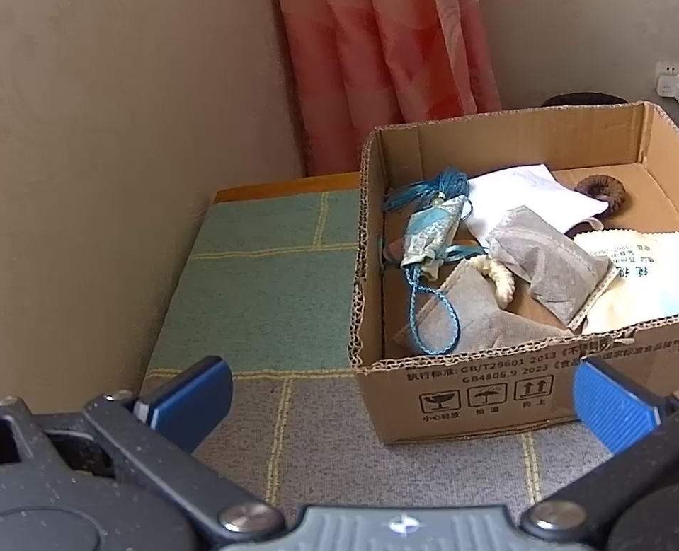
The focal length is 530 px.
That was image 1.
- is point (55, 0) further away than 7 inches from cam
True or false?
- true
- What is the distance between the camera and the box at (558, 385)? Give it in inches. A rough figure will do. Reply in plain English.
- It's about 10 inches away.
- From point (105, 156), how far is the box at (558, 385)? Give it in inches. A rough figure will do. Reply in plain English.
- Roughly 13 inches.
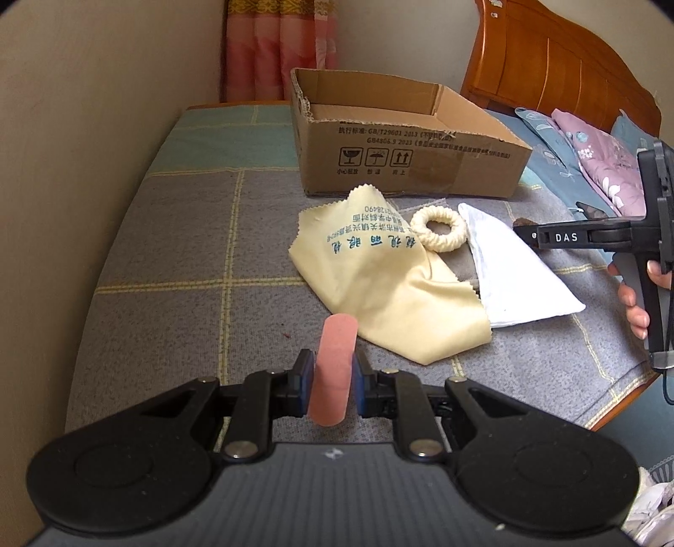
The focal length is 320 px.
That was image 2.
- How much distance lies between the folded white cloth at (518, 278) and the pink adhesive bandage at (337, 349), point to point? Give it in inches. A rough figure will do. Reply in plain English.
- Roughly 6 inches in a straight line.
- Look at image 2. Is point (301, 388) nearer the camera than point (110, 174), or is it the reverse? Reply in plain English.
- Point (301, 388) sits closer.
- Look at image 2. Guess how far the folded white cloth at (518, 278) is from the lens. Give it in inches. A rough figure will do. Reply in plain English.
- Its depth is about 9 inches.
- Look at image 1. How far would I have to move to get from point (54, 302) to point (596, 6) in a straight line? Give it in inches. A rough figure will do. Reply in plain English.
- Close to 49 inches.
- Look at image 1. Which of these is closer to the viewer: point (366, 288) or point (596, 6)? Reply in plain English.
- Point (366, 288), it seems.
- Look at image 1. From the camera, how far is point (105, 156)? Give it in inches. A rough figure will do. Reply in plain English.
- About 14 inches.
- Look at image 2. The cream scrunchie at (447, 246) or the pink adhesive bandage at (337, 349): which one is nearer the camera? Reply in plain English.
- The pink adhesive bandage is closer to the camera.
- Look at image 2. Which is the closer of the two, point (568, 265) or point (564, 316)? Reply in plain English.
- Point (564, 316), by the look of it.
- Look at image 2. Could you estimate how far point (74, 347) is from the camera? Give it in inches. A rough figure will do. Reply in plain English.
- It's 7 inches away.
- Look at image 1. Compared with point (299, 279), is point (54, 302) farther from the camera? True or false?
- false
